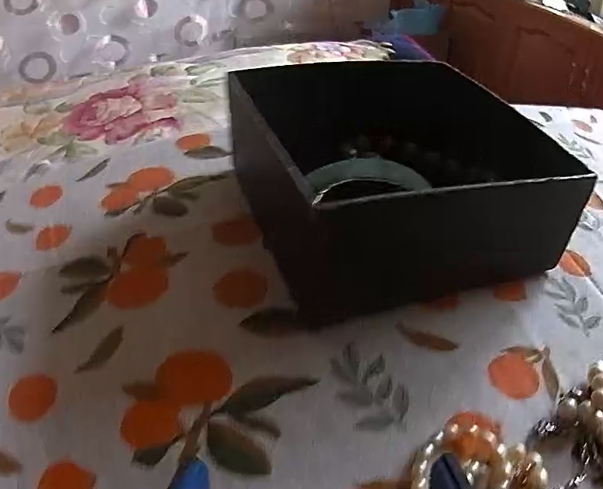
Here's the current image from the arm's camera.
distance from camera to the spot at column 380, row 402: 0.153 meters
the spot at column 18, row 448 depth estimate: 0.133 meters
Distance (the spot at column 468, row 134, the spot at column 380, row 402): 0.163 meters
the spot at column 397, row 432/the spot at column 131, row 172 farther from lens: the spot at column 131, row 172
